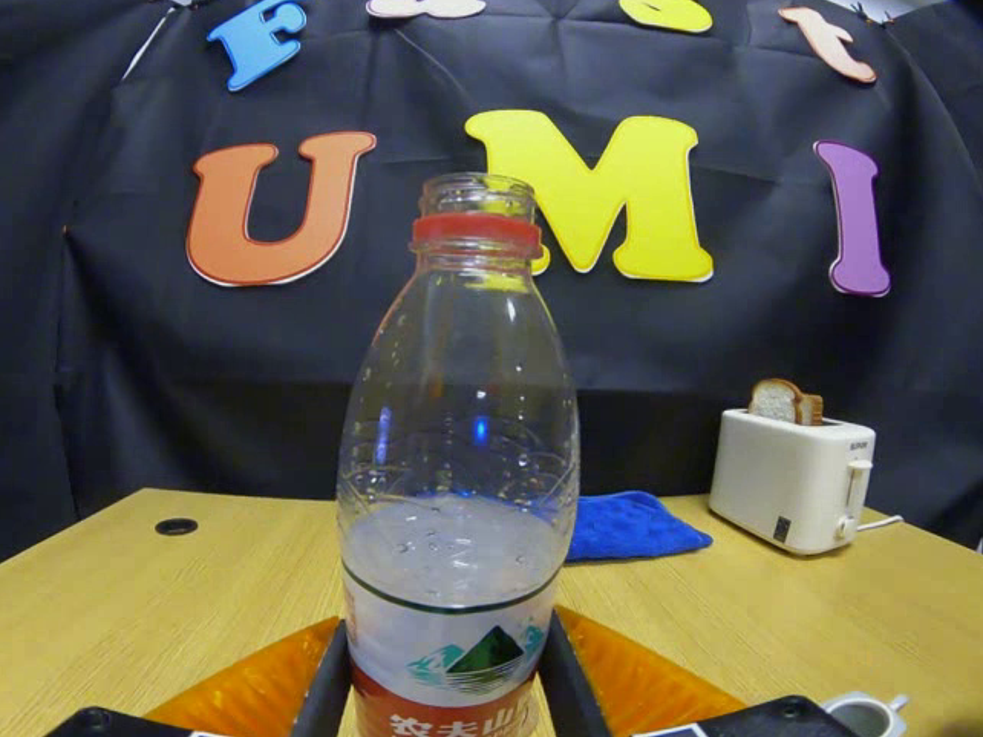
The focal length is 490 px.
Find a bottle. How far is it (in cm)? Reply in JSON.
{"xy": [457, 452], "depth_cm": 9.4}
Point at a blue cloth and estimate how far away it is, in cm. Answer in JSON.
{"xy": [627, 526], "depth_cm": 47.3}
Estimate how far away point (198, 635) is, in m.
0.284
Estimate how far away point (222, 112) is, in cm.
57.6
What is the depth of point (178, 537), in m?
0.452
